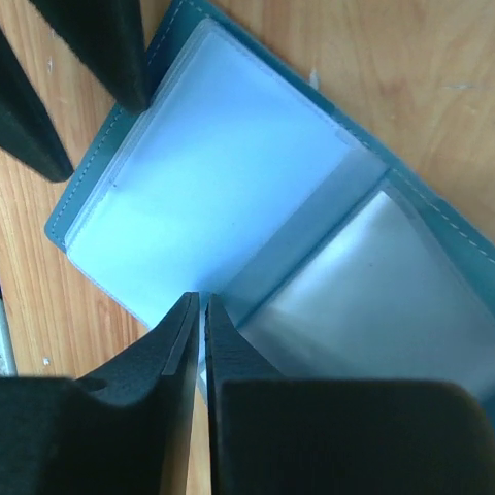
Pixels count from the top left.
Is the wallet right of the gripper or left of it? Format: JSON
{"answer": "right"}

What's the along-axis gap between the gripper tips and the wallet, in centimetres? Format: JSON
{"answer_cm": 2.0}

